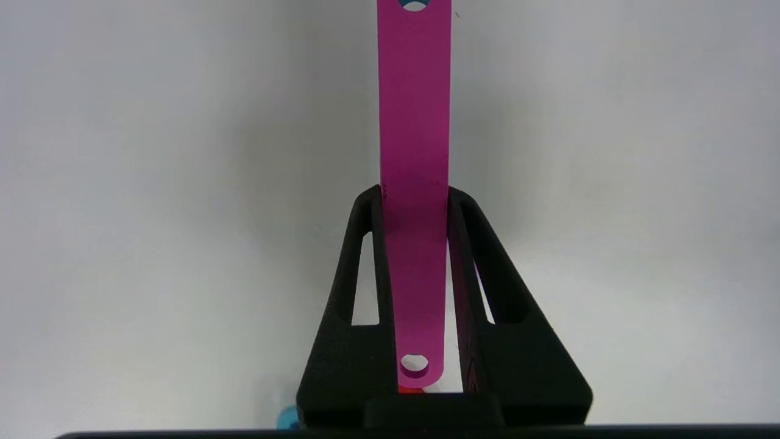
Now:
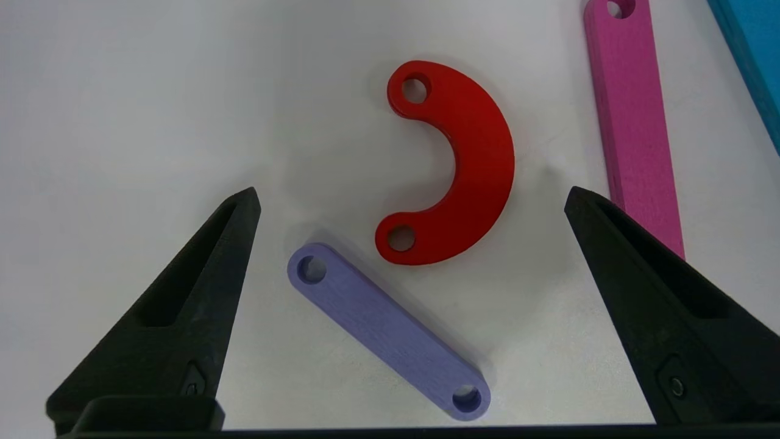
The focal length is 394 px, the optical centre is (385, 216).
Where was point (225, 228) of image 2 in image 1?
on the gripper
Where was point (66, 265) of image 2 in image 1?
[597, 38]
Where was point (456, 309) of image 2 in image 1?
out of view
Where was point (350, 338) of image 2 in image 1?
out of view
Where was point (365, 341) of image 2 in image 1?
out of view
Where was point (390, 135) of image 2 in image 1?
out of view
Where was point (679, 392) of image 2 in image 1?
on the gripper
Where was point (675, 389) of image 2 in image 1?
on the gripper
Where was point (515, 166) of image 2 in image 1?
out of view
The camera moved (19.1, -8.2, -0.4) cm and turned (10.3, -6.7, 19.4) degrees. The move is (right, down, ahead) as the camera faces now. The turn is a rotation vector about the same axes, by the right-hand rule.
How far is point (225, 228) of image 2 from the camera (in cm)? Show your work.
Match in image 1: it moves with the camera, so can't triangulate
Depth by eye ≈ 9.9 cm
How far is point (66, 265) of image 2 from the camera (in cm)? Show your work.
Match in image 1: (597, 38)
Lens distortion: small
Corrected for the turn = (597, 38) rotated by (-10.3, 6.7, -19.4) degrees = (580, 44)
Parallax in x = 580 − 66 = 514 px
Pixels from centre = 580 − 385 = 195 px
Depth = (focal length × move right − pixels from centre × move ahead) ÷ parallax = (394 × 19.1 − 195 × (-0.4)) ÷ 514 = (7525.4 − (-78)) ÷ 514 = 7603.4 ÷ 514 = 14.8 cm
